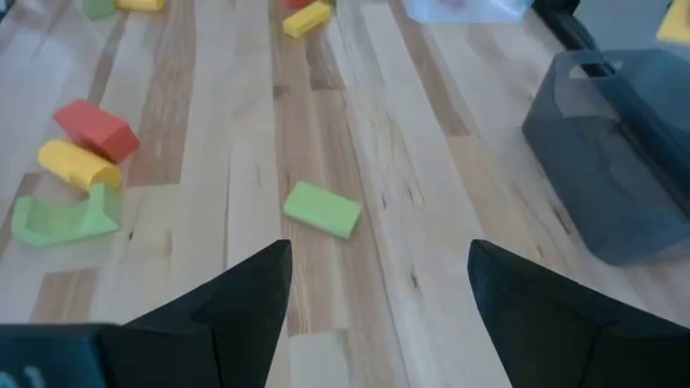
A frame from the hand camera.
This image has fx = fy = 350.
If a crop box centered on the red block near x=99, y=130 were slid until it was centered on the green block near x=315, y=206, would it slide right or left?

right

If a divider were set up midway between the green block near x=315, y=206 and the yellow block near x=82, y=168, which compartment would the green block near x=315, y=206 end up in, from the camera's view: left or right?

right

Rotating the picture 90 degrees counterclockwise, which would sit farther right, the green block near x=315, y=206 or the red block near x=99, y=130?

the green block

